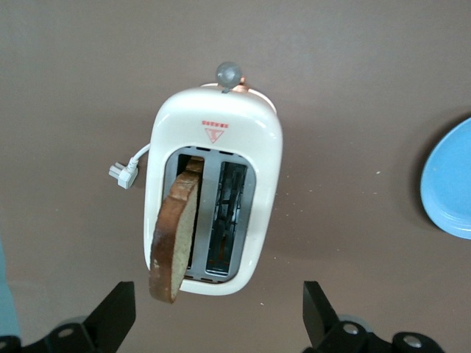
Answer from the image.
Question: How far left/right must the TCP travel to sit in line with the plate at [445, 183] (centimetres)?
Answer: Right 32.2 cm.

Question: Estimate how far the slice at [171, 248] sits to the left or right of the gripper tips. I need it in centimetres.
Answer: Left 4.1 cm.

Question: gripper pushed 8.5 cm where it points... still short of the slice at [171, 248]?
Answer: No.

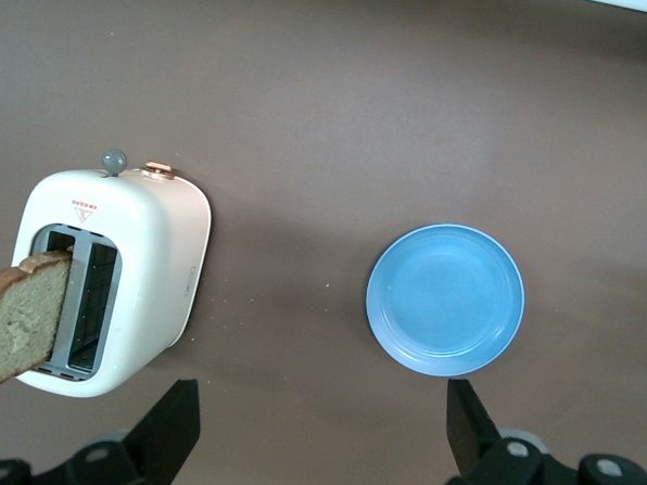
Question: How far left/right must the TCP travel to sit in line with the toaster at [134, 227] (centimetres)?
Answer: Left 19.2 cm.

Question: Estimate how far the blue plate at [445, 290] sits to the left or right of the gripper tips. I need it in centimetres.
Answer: Right 13.4 cm.

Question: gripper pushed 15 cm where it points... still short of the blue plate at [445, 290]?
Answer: Yes.

